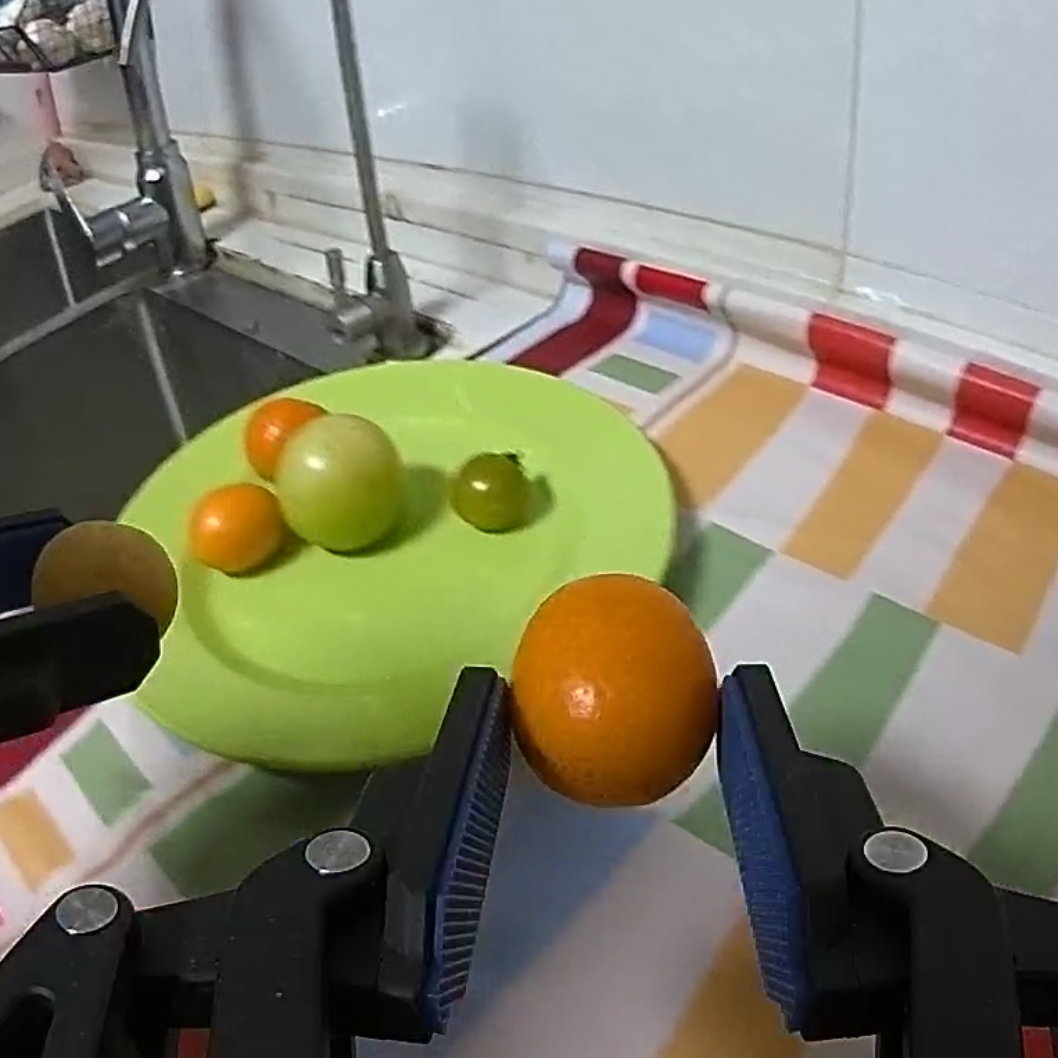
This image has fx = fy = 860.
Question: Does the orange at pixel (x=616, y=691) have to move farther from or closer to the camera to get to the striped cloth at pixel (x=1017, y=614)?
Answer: farther

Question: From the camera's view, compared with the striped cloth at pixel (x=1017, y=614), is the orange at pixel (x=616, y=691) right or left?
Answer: left

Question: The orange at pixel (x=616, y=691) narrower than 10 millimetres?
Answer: no

